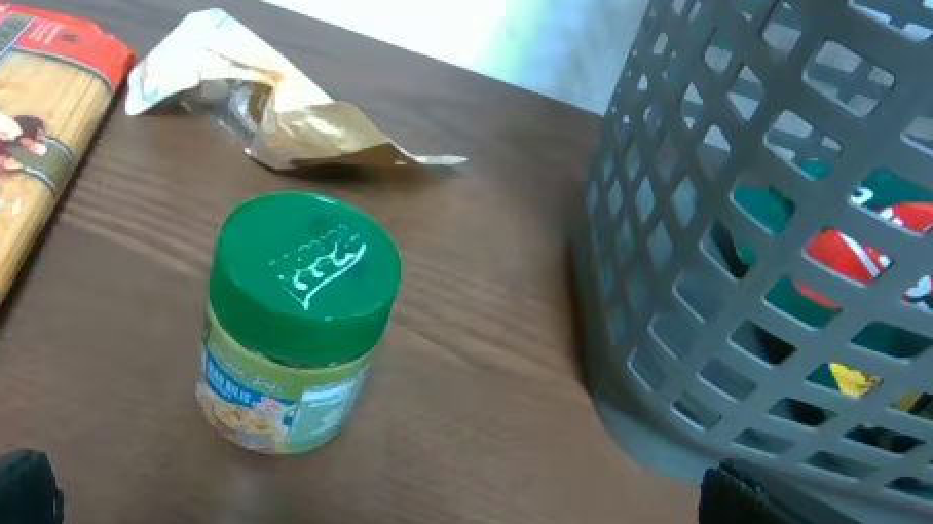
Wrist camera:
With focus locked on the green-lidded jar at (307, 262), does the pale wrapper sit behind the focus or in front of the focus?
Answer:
behind the focus
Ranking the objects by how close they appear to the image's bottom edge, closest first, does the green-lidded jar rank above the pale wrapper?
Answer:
yes
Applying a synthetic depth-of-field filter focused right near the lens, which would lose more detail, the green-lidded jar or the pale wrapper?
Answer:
the pale wrapper
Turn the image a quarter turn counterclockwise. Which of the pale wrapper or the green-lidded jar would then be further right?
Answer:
the green-lidded jar
